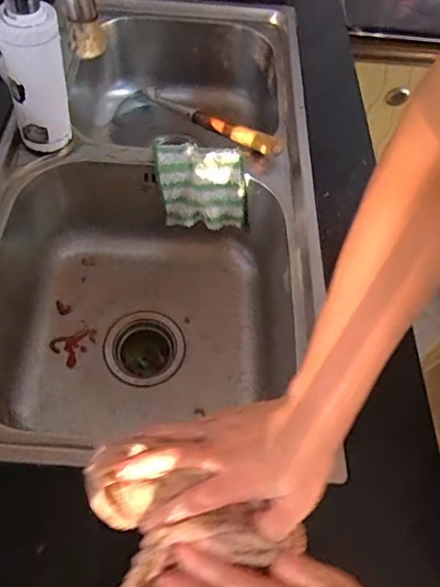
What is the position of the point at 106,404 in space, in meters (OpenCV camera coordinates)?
(-0.148, 0.143, 0.694)

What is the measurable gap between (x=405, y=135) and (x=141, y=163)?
383 mm

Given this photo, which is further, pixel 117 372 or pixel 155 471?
pixel 117 372

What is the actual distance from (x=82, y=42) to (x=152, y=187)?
33.1 centimetres

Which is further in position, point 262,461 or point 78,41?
point 262,461

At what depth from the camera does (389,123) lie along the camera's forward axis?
1034mm

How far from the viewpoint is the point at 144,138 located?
94.8cm

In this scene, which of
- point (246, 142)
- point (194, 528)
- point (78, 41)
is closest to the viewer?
point (78, 41)

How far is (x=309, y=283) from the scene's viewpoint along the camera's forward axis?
0.604 meters

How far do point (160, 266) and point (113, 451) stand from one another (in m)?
0.381

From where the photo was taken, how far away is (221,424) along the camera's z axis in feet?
1.495

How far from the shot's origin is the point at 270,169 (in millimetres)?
682

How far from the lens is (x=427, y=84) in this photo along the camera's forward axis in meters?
0.345

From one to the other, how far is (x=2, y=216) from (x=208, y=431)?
0.354 meters

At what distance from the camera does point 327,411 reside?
0.419 metres

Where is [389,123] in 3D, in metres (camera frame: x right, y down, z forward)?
(0.338, -0.342, 1.034)

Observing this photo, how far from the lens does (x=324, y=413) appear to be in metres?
0.419

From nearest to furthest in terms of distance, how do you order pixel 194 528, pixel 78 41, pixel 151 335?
pixel 78 41, pixel 194 528, pixel 151 335

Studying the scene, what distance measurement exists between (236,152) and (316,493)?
0.422m

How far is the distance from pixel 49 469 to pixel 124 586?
0.110m

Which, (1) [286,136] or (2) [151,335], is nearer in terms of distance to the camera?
(1) [286,136]

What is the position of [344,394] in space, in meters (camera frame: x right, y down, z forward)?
(0.094, 0.076, 0.416)

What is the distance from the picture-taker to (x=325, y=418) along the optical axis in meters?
0.420
